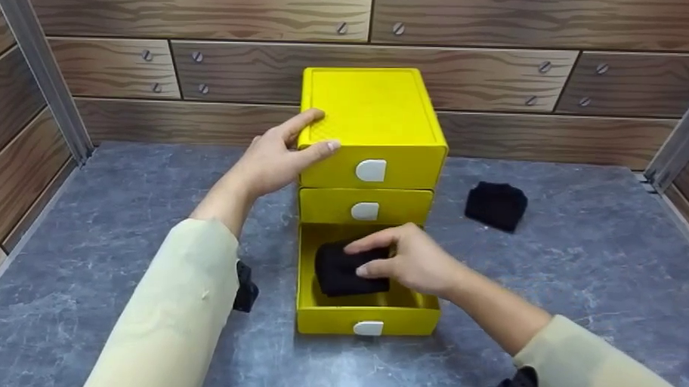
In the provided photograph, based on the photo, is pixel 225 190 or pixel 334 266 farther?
pixel 334 266

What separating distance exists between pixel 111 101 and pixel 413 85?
59.5cm

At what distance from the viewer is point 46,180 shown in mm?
758

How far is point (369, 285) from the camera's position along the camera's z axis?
54.8 cm

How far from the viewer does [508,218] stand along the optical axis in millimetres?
740

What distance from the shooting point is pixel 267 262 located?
64.7 cm

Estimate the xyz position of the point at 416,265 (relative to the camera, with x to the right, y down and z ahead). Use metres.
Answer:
(0.083, 0.083, 0.490)

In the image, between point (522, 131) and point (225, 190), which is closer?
point (225, 190)

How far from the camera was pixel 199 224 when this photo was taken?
383mm

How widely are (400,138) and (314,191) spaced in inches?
5.35

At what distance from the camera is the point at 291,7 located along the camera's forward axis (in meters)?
0.66

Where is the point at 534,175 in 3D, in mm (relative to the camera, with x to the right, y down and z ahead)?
(369, -35, 844)

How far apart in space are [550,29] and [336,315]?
0.57m

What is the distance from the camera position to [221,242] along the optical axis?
38.3 centimetres

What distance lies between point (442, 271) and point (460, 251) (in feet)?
0.77

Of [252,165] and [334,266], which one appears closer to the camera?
[252,165]

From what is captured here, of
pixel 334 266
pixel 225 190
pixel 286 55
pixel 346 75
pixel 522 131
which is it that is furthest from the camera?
pixel 522 131

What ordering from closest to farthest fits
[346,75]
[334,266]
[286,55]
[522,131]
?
[334,266] < [346,75] < [286,55] < [522,131]

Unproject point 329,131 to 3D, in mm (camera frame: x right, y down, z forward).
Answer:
(-20, -82, 540)

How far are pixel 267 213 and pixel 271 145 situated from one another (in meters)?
0.26

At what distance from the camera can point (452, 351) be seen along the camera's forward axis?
22.43 inches

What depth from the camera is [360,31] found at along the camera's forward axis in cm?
68.7

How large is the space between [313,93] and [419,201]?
21.7 centimetres
